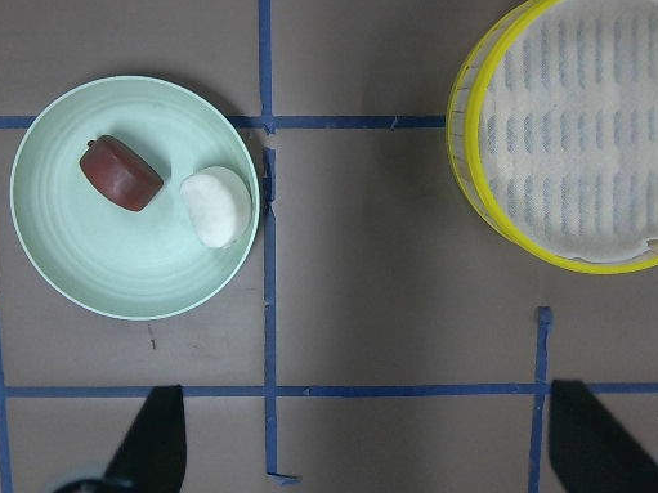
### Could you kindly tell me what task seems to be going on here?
It looks like a pick-and-place task, perhaps moving items between the plate and the yellow-rimmed container, though the photo alone doesn't confirm it.

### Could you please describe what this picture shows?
A pale green plate holding a dark reddish-brown object and a white rounded object sits on a brownish surface marked with blue tape, with a yellow-rimmed, lined container at the upper right and dark gripper fingers at the bottom.

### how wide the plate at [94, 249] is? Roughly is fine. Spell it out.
Twenty centimetres

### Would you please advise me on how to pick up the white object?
Please grip it gently by its opposite sides, taking care not to bump the reddish-brown object beside it.

